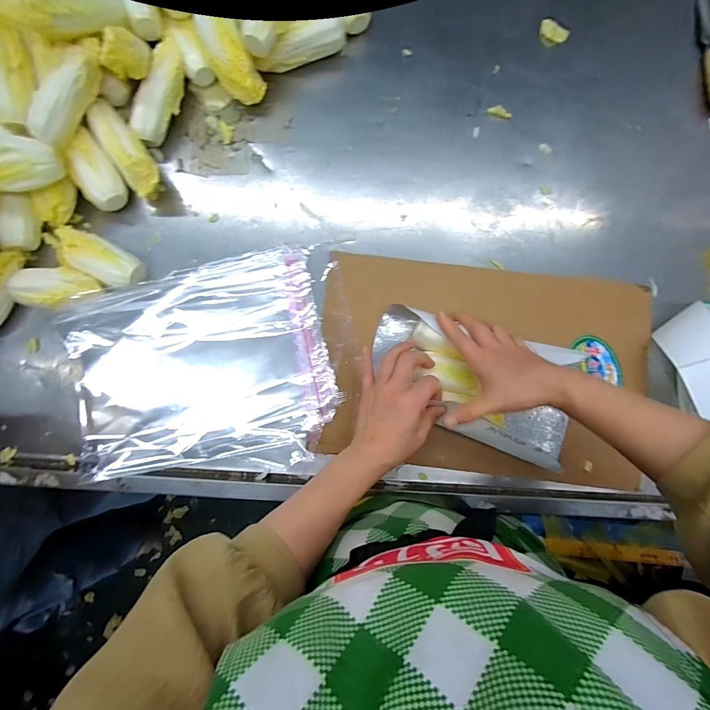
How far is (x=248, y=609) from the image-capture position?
0.841 ft

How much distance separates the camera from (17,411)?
477 millimetres

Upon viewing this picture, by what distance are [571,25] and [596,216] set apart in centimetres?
27.1

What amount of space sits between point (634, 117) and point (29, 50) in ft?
2.563

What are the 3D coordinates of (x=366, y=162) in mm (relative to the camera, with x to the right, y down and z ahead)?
(16, -268, 502)

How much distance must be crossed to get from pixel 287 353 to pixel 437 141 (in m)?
0.361

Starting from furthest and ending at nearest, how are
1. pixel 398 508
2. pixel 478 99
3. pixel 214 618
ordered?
pixel 478 99 > pixel 398 508 > pixel 214 618

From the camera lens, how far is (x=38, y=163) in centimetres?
42.5

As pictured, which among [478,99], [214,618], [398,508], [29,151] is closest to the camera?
[214,618]

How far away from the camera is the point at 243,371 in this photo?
0.485 m

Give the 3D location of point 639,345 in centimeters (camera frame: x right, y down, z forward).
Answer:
(37.1, -1.2, 46.8)

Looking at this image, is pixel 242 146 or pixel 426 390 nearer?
pixel 426 390

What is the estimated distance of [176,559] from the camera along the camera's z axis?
0.900ft

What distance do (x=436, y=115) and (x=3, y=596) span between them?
0.984m

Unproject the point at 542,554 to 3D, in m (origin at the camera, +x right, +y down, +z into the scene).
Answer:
(0.200, 0.214, 0.385)

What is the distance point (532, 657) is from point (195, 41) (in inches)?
27.14

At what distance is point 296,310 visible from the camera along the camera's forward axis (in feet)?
1.584

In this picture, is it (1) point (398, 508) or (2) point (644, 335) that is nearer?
(1) point (398, 508)

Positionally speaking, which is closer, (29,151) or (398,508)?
(398,508)

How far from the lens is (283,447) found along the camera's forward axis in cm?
45.8

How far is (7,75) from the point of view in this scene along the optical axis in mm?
417

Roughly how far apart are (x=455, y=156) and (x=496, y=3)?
238mm

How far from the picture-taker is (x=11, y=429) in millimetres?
475
